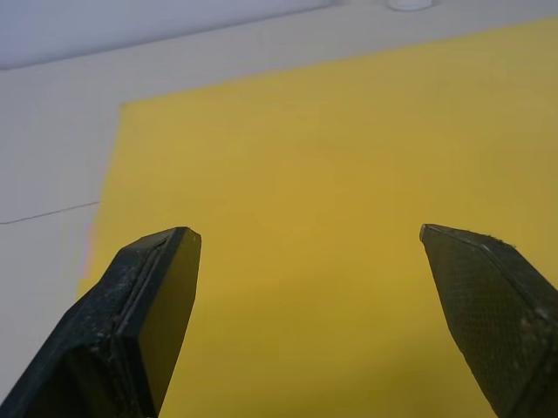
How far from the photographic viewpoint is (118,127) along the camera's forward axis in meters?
0.32

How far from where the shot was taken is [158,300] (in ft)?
0.21

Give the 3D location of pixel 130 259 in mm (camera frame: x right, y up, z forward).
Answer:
(-31, -10, 70)

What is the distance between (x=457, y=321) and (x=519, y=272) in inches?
0.88

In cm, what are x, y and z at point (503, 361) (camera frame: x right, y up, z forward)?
(4.3, -2.9, 6.5)

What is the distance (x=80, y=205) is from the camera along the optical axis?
0.24 meters

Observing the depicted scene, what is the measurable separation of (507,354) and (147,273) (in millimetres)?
70

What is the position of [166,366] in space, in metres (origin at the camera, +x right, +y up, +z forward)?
(-0.023, -0.031, 0.068)

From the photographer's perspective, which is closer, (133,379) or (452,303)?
(133,379)

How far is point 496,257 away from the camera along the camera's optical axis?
0.07 metres

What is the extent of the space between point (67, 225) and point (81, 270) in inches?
1.97

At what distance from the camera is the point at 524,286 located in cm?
6.2

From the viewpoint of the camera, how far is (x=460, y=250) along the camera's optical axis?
7.9cm

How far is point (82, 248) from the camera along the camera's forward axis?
207 millimetres

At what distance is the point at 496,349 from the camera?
67 mm

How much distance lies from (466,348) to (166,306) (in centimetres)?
6.7

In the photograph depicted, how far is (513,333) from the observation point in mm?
62

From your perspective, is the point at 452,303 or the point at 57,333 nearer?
the point at 57,333

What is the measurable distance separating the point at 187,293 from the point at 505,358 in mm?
70
